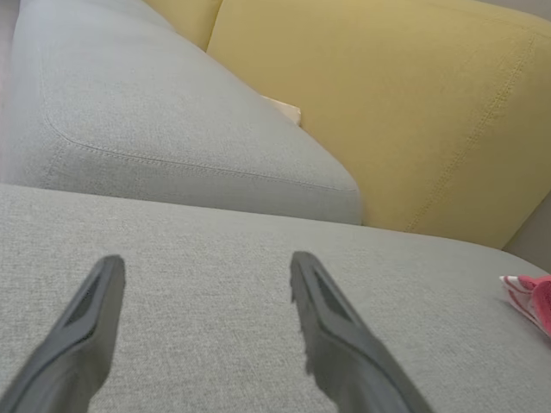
Compared with the spot at <181, 240>, is the spot at <353, 231> closer to the camera? Yes or no?
No
How far is the spot at <261, 234> from where the picture was taken in m? A rough figure will do.
0.37 m
Can you tell how far the spot at <234, 396> is from the camera in m? A rough figure will do.
0.19 m
What's the depth to the spot at <284, 73> in m? A rough figure will do.
1.11 m
